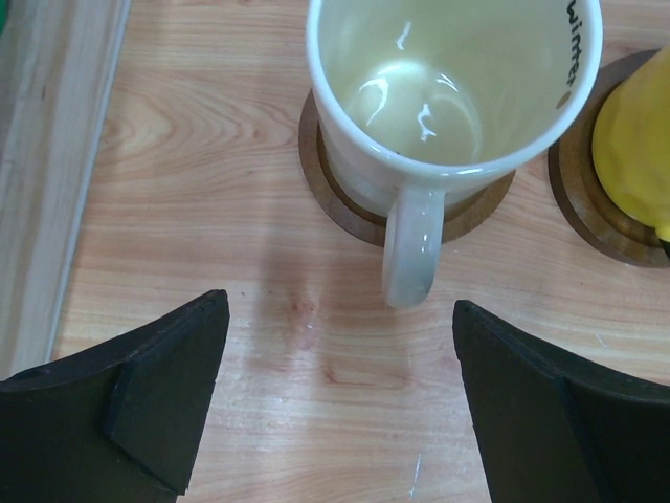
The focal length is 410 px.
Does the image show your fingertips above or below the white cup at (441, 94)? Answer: below
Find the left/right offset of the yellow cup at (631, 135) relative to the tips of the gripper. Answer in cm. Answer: right 11.9 centimeters
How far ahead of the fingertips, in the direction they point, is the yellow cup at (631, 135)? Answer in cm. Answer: 6.6 centimeters
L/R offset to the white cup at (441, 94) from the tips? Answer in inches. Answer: right 1.9 inches
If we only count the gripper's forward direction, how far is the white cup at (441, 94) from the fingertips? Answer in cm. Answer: 11.0 centimeters
